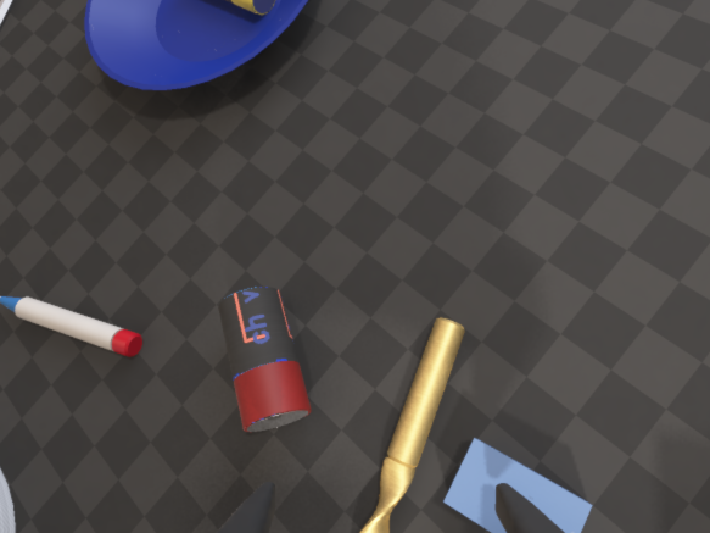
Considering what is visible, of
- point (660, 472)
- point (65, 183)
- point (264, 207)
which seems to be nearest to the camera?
point (660, 472)

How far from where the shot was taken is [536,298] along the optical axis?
0.210m

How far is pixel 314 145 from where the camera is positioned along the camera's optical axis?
0.260 meters

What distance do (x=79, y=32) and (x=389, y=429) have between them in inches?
11.91

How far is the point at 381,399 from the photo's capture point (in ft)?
0.705

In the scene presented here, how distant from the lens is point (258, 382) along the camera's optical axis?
20.3 cm

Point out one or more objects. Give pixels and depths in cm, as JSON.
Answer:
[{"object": "pen", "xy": [74, 325], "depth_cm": 25.3}, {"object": "block", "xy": [501, 468], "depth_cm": 18.2}, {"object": "plate", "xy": [185, 20], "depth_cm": 30.6}, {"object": "battery", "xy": [263, 359], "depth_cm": 20.6}]

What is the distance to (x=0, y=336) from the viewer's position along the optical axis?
27.8 centimetres

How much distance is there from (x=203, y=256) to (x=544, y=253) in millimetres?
150

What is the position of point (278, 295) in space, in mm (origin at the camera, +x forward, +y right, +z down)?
(224, -31, 12)

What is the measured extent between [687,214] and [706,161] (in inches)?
0.89

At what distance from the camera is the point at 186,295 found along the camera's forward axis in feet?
0.833

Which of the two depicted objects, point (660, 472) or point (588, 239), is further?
point (588, 239)

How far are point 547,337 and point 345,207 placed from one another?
0.325 ft

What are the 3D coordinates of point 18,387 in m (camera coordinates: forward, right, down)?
(0.265, -0.160, 0.057)

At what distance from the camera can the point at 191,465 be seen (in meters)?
0.228

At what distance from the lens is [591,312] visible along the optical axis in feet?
0.667

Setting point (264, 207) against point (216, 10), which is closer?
point (264, 207)
